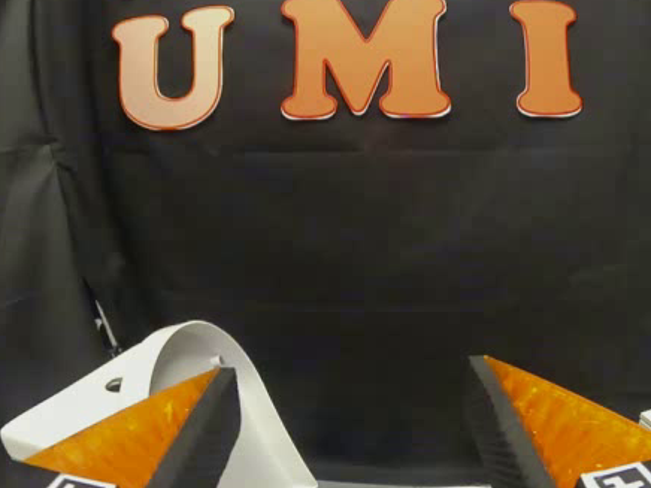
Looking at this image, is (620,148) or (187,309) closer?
(620,148)

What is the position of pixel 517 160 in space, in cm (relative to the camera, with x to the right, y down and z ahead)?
(45.6, -21.9, 108.6)

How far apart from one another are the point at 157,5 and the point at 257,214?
698 mm

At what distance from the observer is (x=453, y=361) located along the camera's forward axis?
3.986 ft

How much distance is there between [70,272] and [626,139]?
59.88 inches

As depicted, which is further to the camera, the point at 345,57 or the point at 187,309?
the point at 187,309

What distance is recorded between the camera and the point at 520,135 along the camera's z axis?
3.522 feet

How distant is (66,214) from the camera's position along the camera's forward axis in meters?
1.21

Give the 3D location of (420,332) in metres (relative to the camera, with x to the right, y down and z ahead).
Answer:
(0.234, 0.260, 1.203)

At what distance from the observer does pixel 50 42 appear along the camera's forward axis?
42.92 inches

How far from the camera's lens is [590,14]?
1.00 metres

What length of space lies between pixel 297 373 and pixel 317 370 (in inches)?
2.12

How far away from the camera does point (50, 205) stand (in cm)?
117.4

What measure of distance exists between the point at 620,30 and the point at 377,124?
0.73 m

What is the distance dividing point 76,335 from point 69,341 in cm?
3.1

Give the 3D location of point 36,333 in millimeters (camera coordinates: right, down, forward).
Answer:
(-785, 308, 1156)

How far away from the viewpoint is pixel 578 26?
39.62 inches

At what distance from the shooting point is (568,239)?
1112 millimetres

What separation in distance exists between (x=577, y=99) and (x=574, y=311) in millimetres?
622

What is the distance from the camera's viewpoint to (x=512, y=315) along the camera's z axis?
3.830 ft
